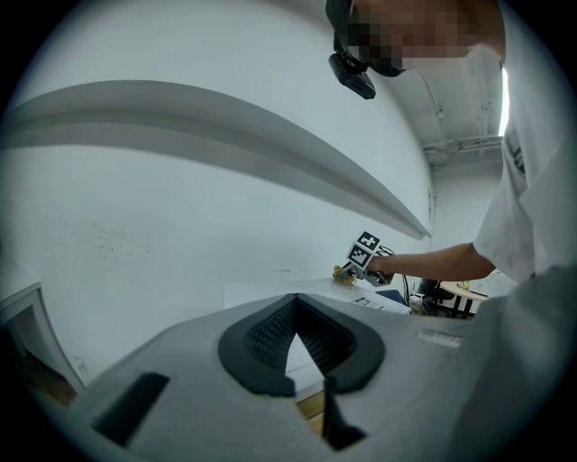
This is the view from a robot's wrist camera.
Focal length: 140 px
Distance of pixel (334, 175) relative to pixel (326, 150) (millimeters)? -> 220
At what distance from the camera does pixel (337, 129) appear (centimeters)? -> 46.6
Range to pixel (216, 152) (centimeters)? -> 40.9
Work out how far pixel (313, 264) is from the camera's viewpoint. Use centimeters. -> 63.8
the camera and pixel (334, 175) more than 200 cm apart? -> nope
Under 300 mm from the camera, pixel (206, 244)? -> nope
